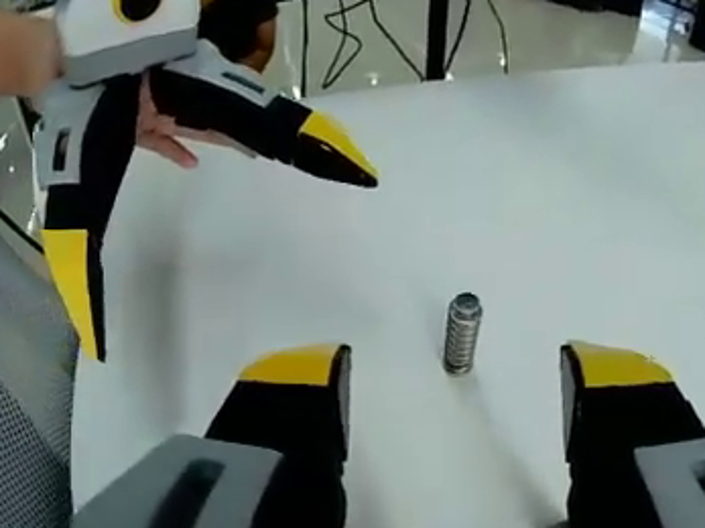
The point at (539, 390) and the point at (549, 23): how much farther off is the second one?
approximately 2810 millimetres
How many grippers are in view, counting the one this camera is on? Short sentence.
There are two grippers in view.
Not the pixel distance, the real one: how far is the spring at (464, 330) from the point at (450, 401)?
approximately 48 millimetres
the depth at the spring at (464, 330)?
approximately 201 millimetres
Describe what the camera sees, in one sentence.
A small metal spring stands on a white table between two black and yellow gripper fingers, with another similar gripper at the upper left and cables in the background.
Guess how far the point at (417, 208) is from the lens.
approximately 349 millimetres
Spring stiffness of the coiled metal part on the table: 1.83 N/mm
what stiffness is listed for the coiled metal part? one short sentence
Its listed stiffness is 1.83 N/mm.
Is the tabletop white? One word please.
Yes
